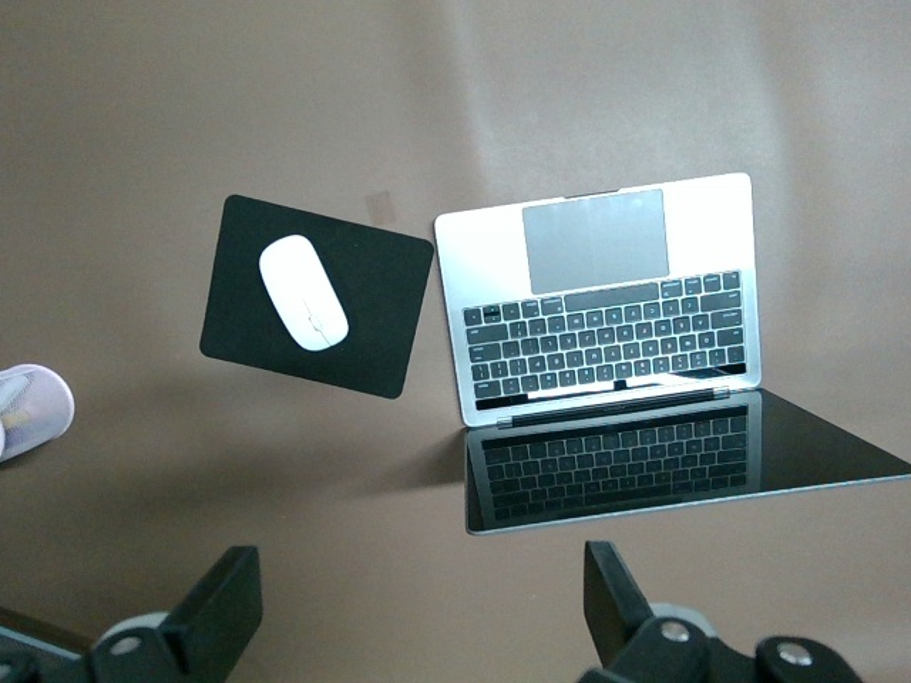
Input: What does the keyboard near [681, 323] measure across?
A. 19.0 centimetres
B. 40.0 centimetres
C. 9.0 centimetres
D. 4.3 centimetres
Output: C
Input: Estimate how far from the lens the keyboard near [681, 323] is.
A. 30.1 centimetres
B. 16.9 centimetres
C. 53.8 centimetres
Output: C
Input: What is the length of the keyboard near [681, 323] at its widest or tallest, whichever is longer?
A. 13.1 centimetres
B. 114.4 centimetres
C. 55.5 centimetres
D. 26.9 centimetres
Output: D
